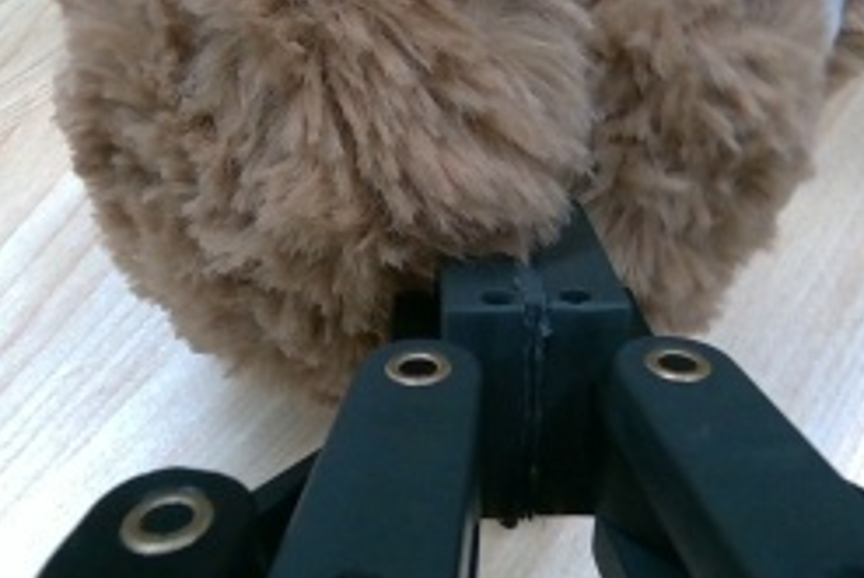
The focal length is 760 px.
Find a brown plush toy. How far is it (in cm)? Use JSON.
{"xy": [411, 47], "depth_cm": 9.0}
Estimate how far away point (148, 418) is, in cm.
16.7
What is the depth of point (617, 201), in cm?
11.4
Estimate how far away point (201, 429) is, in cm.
16.6
